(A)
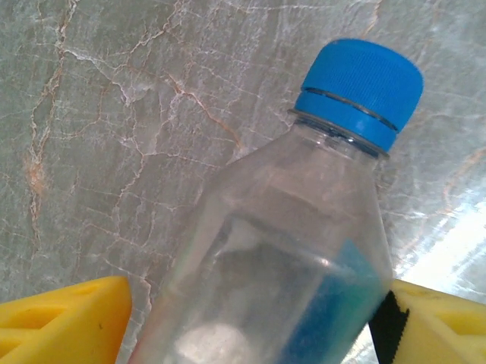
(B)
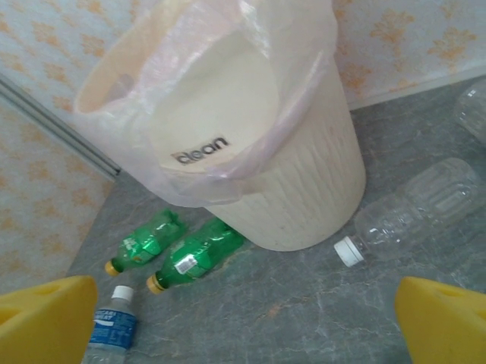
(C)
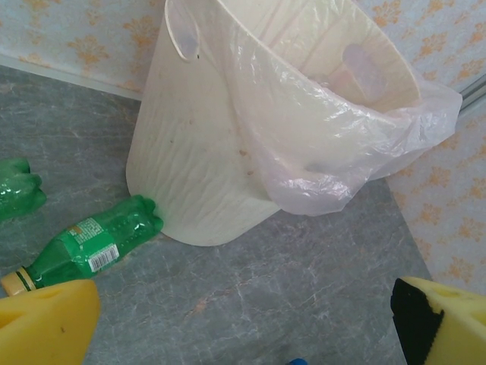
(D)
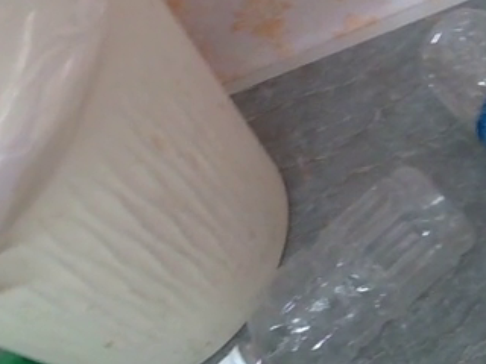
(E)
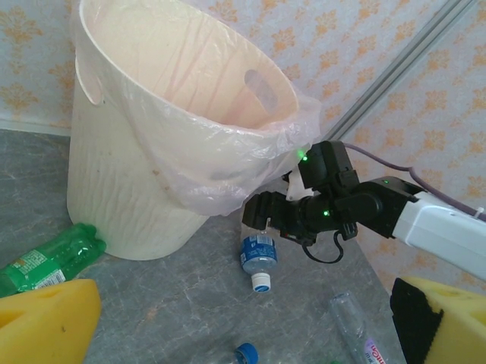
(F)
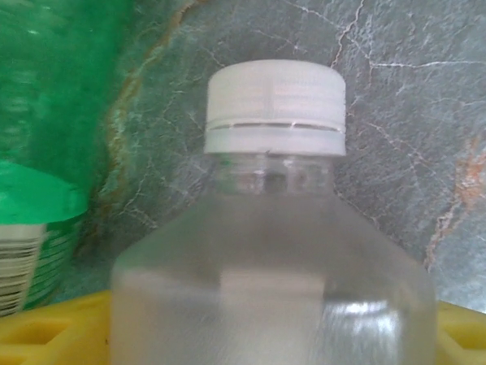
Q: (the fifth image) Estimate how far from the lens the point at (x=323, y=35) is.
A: Around 62 cm.
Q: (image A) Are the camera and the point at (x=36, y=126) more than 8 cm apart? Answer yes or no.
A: Yes.
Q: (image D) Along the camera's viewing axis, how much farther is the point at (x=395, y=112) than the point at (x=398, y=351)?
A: 10 cm.
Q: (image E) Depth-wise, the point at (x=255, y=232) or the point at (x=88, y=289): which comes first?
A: The point at (x=88, y=289) sits closer.
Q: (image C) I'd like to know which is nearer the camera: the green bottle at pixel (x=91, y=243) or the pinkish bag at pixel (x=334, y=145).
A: The pinkish bag, by the look of it.
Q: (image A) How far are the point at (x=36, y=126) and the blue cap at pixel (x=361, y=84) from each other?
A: Looks like 14 cm.
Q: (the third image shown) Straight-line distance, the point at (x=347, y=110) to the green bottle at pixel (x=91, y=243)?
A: Roughly 27 cm in a straight line.
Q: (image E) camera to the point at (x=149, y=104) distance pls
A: The point at (x=149, y=104) sits about 24 cm away.
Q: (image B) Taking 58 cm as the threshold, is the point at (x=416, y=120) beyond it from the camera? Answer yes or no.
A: No.
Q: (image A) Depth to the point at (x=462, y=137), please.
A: I'd estimate 10 cm.
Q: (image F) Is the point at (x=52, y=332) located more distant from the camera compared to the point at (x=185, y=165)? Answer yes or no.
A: No.
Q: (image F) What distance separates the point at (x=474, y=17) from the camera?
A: About 9 cm.
